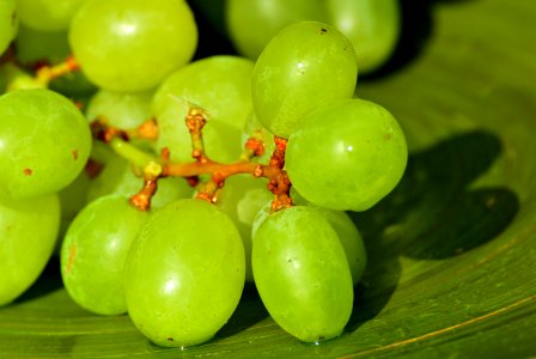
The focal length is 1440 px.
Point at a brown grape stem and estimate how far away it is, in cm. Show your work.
Position in the image: (200, 162)
Endpoints: (95, 135), (288, 178)
Span in pixels = sqrt((288 - 95)^2 + (178 - 135)^2) = 198 px
Real span: about 3.2 cm
Distance = focal length * real span / span in pixels = 1440 * 3.2 / 198 = 23.3 cm
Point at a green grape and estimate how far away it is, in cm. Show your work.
Position in the image: (184, 273)
Endpoints: (165, 346), (203, 201)
Span in pixels = sqrt((203 - 165)^2 + (346 - 201)^2) = 150 px
Real span: about 2.3 cm
Distance = focal length * real span / span in pixels = 1440 * 2.3 / 150 = 22.1 cm
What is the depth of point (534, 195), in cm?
28.0
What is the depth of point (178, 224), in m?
0.22
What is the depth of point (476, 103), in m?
0.33
